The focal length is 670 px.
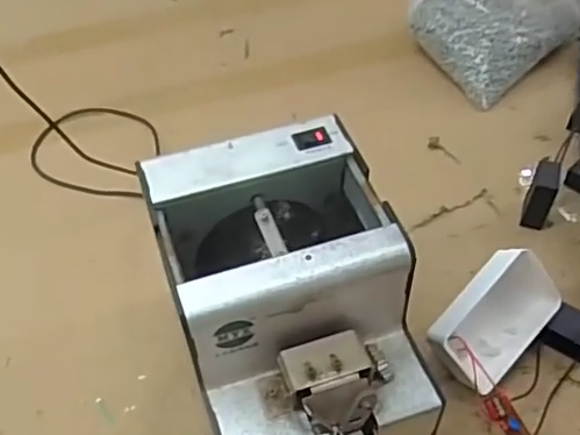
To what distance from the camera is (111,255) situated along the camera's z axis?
0.53 meters

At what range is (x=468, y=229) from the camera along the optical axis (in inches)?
21.45

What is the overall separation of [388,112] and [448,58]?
8.4 cm

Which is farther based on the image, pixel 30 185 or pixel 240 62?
pixel 240 62

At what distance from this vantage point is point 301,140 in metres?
0.41

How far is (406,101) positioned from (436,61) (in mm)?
58

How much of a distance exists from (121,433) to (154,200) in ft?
0.55

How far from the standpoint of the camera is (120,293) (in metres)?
0.51

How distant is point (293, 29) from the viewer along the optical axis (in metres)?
0.74

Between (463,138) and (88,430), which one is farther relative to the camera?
(463,138)

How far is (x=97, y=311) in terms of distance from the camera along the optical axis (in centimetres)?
49.7

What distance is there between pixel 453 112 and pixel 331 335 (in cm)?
34.7

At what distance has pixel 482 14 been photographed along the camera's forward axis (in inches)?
26.03

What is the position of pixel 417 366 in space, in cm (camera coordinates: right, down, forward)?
(7.2, 8.5, 37.0)

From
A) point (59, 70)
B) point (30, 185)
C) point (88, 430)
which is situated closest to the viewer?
point (88, 430)

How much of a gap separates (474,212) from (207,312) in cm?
30.5

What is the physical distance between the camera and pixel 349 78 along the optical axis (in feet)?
2.22

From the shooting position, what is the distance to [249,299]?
13.05 inches

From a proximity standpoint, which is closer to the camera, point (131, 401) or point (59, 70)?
point (131, 401)

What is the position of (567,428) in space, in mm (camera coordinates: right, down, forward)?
(181, 137, 418)

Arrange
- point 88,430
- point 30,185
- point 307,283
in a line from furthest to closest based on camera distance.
1. point 30,185
2. point 88,430
3. point 307,283

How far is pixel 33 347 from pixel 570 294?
39.0cm

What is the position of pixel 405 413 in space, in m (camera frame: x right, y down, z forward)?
(0.063, 0.108, 0.354)
